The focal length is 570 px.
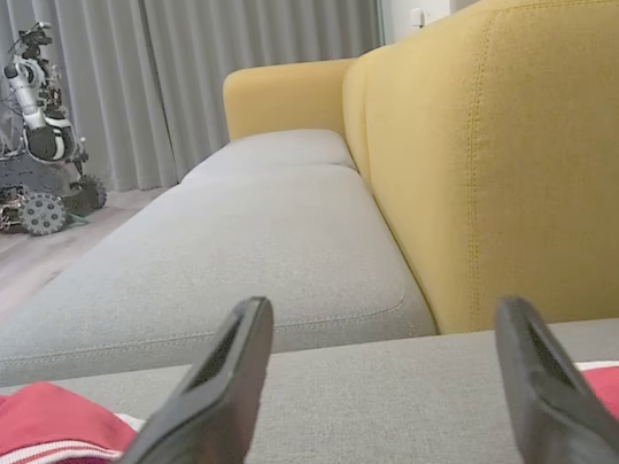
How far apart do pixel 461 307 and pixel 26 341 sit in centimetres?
50.2

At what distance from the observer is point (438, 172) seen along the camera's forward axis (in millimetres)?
634

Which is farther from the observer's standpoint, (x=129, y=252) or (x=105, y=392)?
(x=129, y=252)

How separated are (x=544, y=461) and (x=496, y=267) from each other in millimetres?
535

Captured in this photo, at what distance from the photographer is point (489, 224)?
22.69 inches

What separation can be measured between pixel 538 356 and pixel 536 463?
17 mm

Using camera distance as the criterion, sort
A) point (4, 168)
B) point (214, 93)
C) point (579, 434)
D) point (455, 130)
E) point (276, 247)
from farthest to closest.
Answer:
1. point (214, 93)
2. point (4, 168)
3. point (276, 247)
4. point (455, 130)
5. point (579, 434)

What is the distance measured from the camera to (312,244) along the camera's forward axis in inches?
33.79

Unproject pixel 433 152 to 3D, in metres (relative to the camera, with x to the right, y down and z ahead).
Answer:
(0.144, -0.093, 0.651)

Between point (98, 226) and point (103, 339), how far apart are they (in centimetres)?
236.6

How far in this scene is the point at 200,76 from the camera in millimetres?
3695

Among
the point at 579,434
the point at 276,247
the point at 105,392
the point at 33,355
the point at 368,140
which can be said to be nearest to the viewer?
the point at 579,434

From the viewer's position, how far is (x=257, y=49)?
11.979ft

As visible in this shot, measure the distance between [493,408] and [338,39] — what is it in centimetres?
353.2

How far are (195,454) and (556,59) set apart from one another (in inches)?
21.72

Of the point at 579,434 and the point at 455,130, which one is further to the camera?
the point at 455,130

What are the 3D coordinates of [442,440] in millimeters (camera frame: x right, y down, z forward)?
(80, 125, 326)

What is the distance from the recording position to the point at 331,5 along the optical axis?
3582mm

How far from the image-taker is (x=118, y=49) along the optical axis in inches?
144.23

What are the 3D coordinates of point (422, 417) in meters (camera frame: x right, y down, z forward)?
(0.072, 0.120, 0.353)

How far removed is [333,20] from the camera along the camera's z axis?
3.60 metres

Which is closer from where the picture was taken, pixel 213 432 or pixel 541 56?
pixel 213 432

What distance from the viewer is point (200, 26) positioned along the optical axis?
3626mm
